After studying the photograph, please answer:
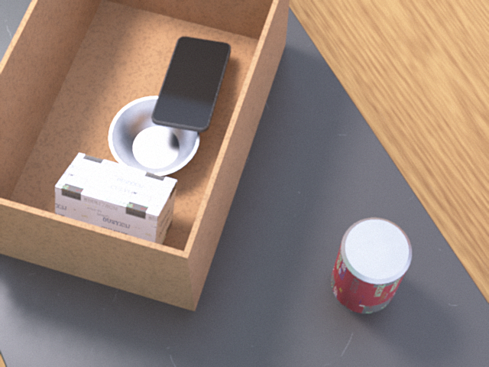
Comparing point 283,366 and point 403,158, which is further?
point 403,158

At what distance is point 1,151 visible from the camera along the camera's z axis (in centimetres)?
97.6

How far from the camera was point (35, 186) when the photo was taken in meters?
1.04

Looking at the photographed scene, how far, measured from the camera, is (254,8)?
3.553 ft

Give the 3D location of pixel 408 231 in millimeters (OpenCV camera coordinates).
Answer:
(194, 57, 1029)

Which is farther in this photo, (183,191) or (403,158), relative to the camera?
(403,158)

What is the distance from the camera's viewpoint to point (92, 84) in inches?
43.63

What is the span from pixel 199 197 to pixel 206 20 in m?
0.25

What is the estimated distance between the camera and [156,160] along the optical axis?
41.66 inches

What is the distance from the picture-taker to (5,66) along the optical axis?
0.93 metres

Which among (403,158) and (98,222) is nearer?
(98,222)

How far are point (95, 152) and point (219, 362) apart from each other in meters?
0.30

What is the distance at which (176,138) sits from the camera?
3.516 ft

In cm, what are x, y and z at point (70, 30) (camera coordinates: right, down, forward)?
(-21.7, -19.1, 108.3)

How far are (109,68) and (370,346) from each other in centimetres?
48.0

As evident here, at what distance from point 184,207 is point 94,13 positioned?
30.7 centimetres

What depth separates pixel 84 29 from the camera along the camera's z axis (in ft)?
3.71

